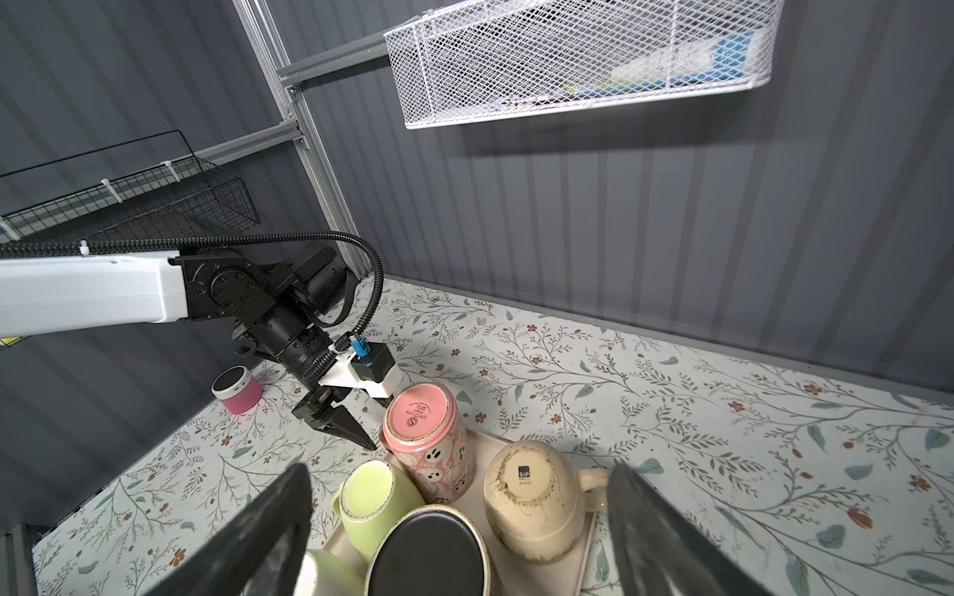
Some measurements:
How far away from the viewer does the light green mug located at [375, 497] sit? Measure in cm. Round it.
33 centimeters
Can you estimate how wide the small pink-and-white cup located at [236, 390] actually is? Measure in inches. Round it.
3 inches
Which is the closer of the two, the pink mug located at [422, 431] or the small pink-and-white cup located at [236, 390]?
the pink mug
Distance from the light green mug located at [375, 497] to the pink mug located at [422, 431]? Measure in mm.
71 millimeters
